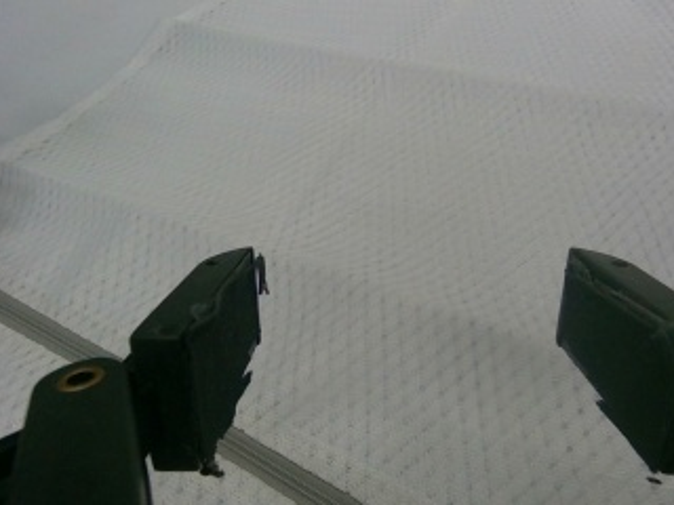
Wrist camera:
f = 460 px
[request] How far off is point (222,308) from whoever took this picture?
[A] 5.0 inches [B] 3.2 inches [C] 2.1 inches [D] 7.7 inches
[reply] [B] 3.2 inches
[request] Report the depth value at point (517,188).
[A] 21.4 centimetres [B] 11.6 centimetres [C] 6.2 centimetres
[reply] [A] 21.4 centimetres
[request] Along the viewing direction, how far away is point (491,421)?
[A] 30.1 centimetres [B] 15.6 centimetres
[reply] [B] 15.6 centimetres
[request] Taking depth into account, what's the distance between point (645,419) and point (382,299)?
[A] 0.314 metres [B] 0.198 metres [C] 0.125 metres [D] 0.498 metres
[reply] [C] 0.125 metres
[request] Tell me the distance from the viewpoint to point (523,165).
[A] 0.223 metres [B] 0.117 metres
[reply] [A] 0.223 metres
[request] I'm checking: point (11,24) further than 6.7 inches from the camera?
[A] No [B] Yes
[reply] [B] Yes
